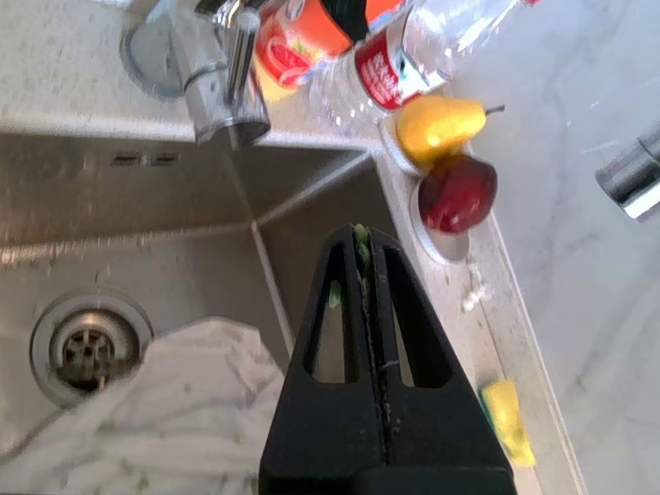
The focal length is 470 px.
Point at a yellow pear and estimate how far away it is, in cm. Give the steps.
Location: (436, 126)
Opposite edges: (399, 143), (479, 103)
Size in pixels = √((479 - 399)² + (143 - 103)²) = 89 px
Actual size ≈ 9.4 cm
Distance = focal length · actual size / size in pixels = 470 · 9.4 / 89 = 49.6 cm
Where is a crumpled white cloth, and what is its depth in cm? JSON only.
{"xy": [156, 429], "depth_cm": 48.4}
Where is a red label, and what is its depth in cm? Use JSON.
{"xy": [403, 58], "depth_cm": 37.2}
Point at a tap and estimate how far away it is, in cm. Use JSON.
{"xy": [207, 81], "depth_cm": 27.4}
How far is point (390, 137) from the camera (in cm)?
51.5
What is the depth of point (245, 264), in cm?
64.6
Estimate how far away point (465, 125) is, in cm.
50.4
